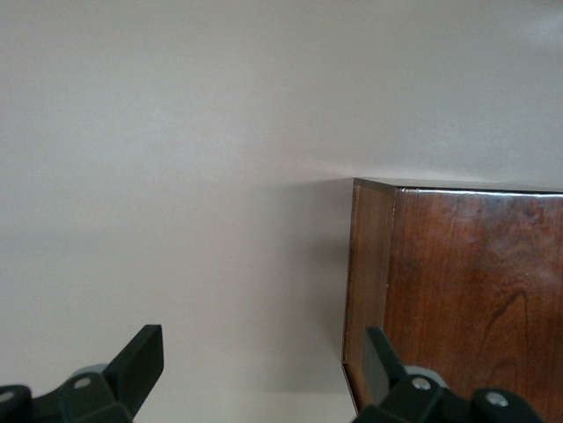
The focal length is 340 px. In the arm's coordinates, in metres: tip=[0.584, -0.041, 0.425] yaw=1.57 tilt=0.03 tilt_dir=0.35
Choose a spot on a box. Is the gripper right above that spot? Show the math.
Box: at (465, 291)
Going straight down, the gripper lands at: (276, 222)
Error right in the picture ≈ 0.221 m
Error up in the picture ≈ -0.054 m
Picture right, in the arm's axes = (cos(yaw), sin(yaw)) = (cos(1.57), sin(1.57)) = (0.001, 1.000)
Picture up, in the arm's axes = (-sin(yaw), cos(yaw)) = (-1.000, 0.001)
Move = error right × picture right + error up × picture up = 0.221 × (0.001, 1.000) + (-0.054) × (-1.000, 0.001) = (0.054, 0.221) m
Target = tip + move = (0.584, -0.041) + (0.054, 0.221) = (0.638, 0.180) m
Distance to move = √(0.054² + 0.221²) = 0.228 m
Lined up (within 0.02 m)? 0.228 ≥ 0.02, so no
